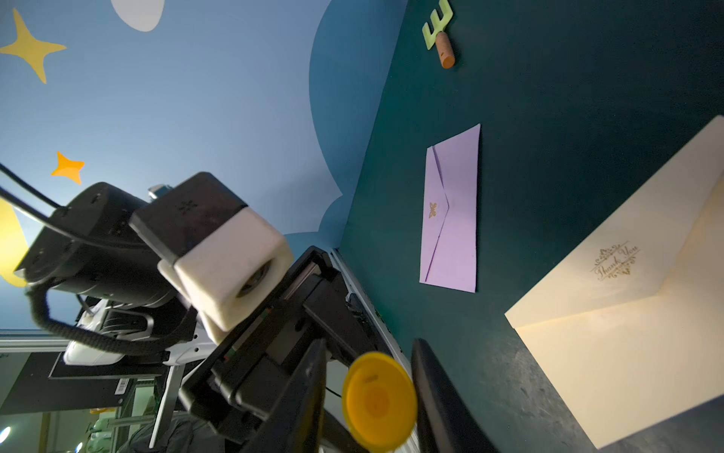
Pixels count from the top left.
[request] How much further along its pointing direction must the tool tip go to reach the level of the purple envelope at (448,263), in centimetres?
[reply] 23.6 centimetres
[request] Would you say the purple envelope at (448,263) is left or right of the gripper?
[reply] Right
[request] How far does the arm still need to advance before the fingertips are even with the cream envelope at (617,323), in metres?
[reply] 0.083 metres
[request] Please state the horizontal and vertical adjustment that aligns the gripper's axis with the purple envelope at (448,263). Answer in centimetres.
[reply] Right: 11.9 centimetres / down: 13.8 centimetres
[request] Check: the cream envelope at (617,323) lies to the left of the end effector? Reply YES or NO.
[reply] NO
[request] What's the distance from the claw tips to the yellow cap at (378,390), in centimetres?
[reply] 1.0 centimetres
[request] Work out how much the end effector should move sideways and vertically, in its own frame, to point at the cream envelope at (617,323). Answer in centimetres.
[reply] Right: 19.8 centimetres / down: 7.7 centimetres
